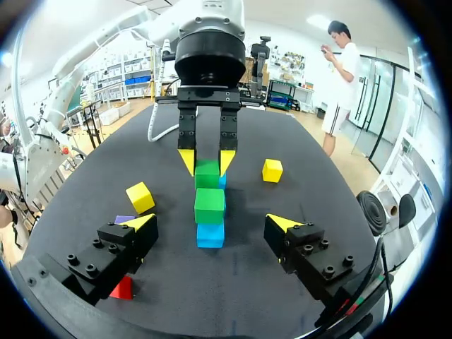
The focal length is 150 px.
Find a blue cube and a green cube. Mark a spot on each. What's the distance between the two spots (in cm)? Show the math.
Blue cube: pixel (210, 234), depth ≈ 15.1 cm
Green cube: pixel (209, 201), depth ≈ 15.1 cm
Difference in the image plane ≈ 3.9 cm
Depth difference = 15.1 - 15.1 = 0.0 cm
Total distance = sqrt(difference in the image plane^2 + depth difference^2) = sqrt(3.9^2 + 0.0^2) = 3.9 cm
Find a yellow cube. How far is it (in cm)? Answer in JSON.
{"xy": [138, 193], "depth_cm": 18.5}
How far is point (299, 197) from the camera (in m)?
0.234
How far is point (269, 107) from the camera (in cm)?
358.9
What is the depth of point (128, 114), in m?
2.715
